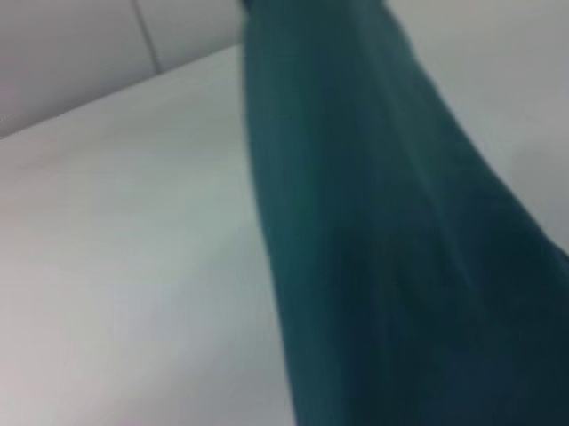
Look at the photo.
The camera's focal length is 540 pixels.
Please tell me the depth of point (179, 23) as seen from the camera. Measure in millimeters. Approx. 657 mm
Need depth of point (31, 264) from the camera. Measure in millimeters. Approx. 416 mm
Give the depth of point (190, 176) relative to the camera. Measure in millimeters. Approx. 466 mm
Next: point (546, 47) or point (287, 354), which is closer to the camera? Point (287, 354)
